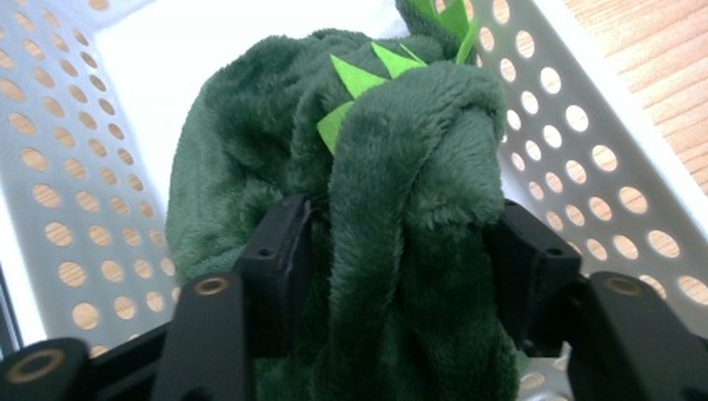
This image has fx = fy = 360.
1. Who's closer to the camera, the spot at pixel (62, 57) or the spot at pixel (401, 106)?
The spot at pixel (401, 106).
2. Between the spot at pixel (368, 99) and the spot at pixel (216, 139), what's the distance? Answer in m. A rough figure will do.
0.08 meters.
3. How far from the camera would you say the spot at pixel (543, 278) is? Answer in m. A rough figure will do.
0.06 meters.
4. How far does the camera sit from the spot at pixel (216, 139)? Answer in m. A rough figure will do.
0.14 meters.
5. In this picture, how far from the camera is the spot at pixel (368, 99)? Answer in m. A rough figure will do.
0.08 meters.
